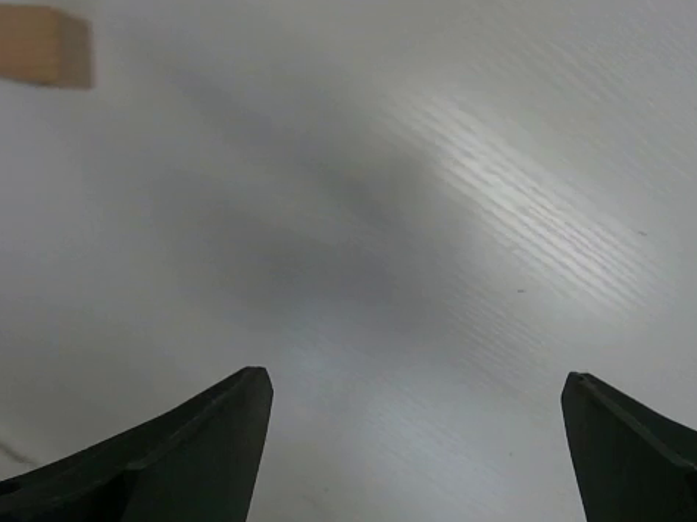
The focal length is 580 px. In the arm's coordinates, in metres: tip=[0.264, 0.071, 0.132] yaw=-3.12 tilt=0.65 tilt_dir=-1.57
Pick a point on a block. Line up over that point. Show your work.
Block: at (37, 44)
Spot straight below the gripper: (411, 289)
Offset right in the image ~ -0.156 m
Offset up in the image ~ 0.111 m
Image right, in the arm's axes = (cos(yaw), sin(yaw)) = (cos(-3.12), sin(-3.12)) = (-1.000, -0.022)
Image up, in the arm's axes = (-sin(yaw), cos(yaw)) = (0.022, -1.000)
Move = offset right * image right + offset up * image up = -0.156 * (-1.000, -0.022) + 0.111 * (0.022, -1.000) = (0.158, -0.108) m
Goal = tip + move = (0.264, 0.071) + (0.158, -0.108) = (0.422, -0.037) m
Length of the move = sqrt(0.158**2 + (-0.108)**2) = 0.191 m
Already lined up (within 0.02 m)? 0.191 >= 0.02, so no
